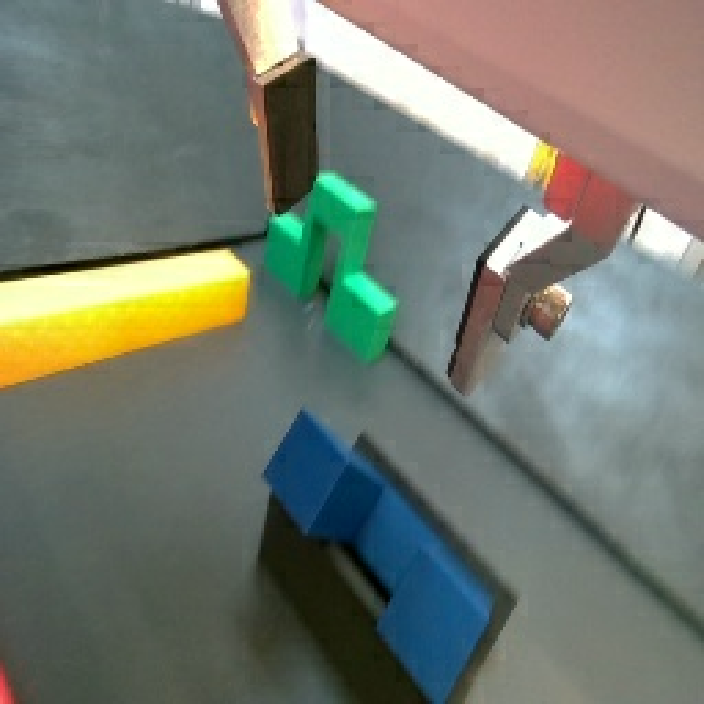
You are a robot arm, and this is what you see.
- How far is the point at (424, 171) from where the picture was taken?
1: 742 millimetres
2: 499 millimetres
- 2
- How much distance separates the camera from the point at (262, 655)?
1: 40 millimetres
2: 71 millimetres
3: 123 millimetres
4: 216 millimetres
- 4
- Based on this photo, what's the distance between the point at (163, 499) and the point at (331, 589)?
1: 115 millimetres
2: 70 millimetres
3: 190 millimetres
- 1
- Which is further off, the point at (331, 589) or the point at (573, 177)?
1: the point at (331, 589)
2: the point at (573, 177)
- 1
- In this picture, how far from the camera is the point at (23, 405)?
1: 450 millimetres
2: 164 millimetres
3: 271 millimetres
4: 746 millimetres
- 3
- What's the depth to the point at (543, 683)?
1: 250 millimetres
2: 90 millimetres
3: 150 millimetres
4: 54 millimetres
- 1
